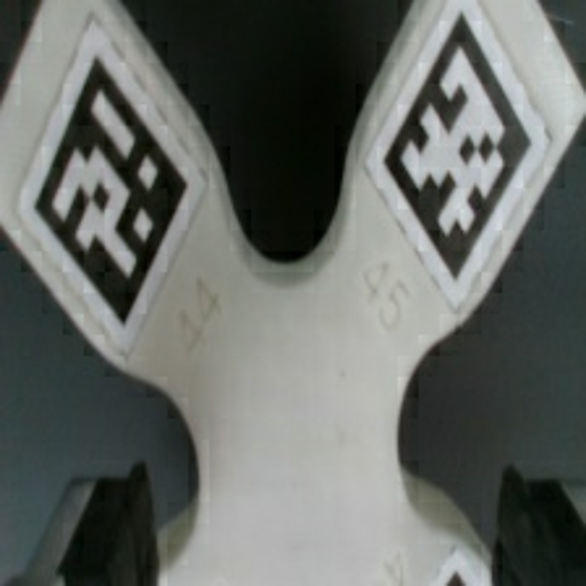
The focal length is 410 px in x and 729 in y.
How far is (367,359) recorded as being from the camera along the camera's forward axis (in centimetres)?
8.2

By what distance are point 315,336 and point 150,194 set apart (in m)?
0.04

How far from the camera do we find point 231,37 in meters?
0.10

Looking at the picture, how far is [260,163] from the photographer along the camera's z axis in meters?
0.11

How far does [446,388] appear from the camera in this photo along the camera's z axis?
0.12m

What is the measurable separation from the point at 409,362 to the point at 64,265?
6.7cm

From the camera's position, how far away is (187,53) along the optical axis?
10.5 centimetres

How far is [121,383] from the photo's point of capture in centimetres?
12.0

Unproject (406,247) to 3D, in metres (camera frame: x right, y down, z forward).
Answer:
(0.021, -0.004, 0.079)

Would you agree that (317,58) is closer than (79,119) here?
No

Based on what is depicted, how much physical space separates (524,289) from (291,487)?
80 millimetres

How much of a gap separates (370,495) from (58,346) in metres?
0.09

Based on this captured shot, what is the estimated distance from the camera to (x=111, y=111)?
7.5 centimetres

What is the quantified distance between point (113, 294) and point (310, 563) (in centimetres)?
5.0

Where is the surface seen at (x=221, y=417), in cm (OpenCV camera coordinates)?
(-1.5, 1.5, 8.3)

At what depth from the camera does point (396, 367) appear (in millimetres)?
82

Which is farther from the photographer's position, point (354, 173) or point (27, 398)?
point (27, 398)

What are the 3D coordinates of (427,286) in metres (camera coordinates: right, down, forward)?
(0.025, 0.000, 0.080)

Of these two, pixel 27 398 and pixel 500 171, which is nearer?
pixel 500 171

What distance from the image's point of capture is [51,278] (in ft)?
0.26
